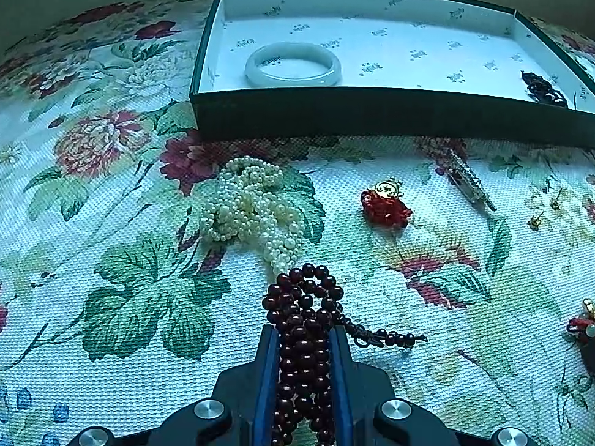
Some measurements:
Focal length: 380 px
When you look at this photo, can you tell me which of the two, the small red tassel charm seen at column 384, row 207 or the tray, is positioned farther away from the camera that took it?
tray
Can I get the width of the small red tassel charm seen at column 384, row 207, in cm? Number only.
1.9
